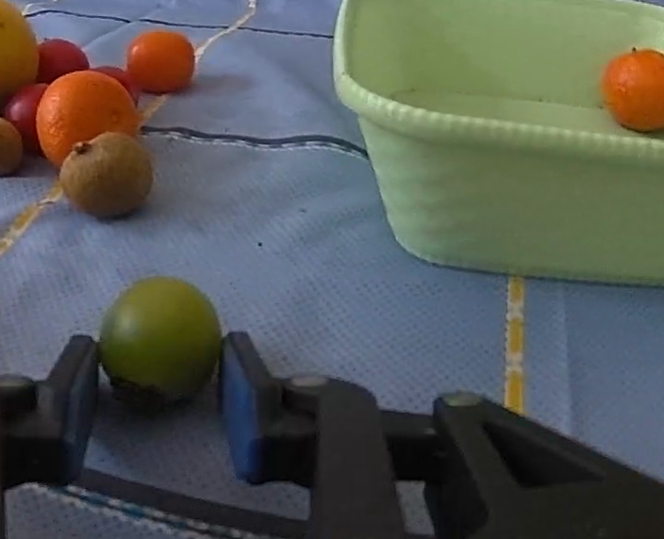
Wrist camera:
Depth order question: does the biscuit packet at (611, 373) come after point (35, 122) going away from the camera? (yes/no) Not in view.
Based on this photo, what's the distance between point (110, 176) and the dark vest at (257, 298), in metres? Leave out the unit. Not visible.
Depth to point (512, 71), please. Report lengths in metres. Leave out the unit. 0.319
